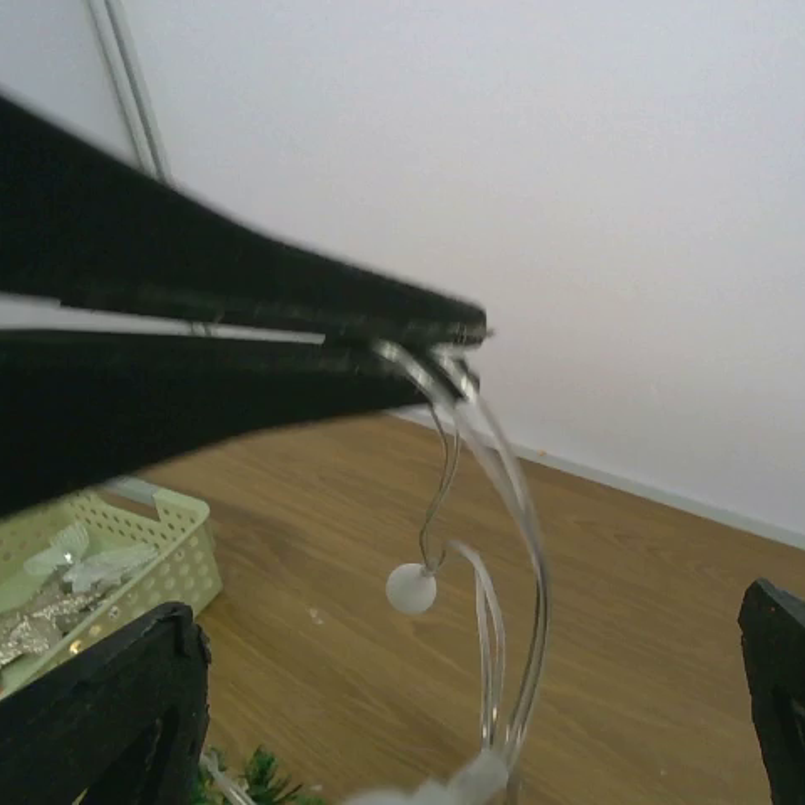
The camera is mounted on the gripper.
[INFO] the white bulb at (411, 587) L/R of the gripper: left
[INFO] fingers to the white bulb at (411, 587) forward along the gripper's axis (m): 0.336
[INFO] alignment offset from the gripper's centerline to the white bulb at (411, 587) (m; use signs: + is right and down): (-0.046, 0.292)
